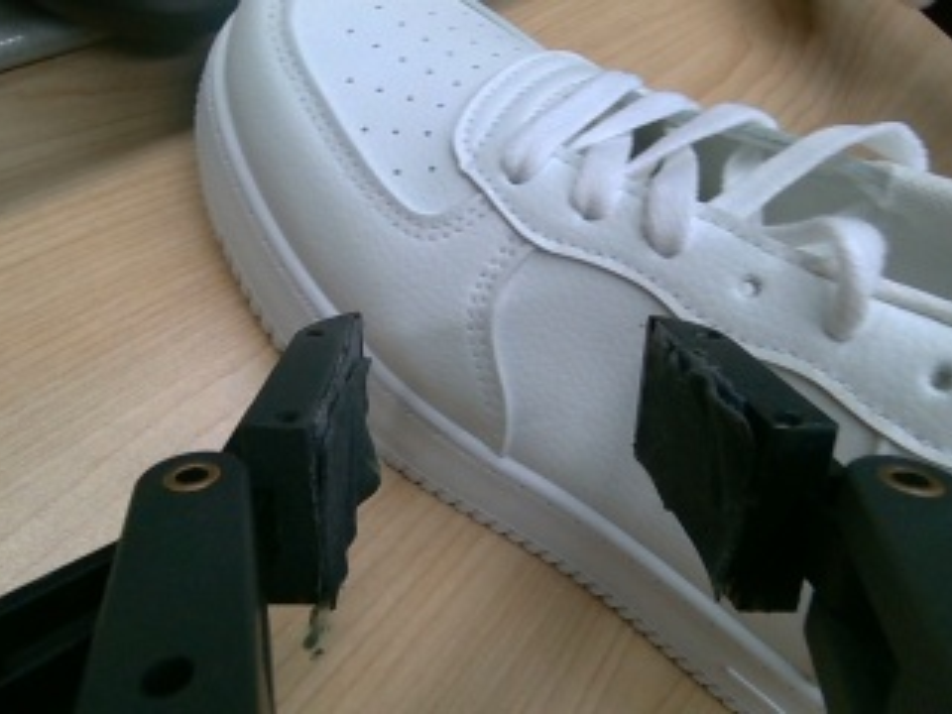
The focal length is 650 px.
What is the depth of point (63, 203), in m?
0.166
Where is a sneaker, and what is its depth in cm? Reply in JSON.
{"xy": [465, 188], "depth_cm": 13.3}
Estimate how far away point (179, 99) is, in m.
0.193
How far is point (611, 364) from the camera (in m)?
0.127
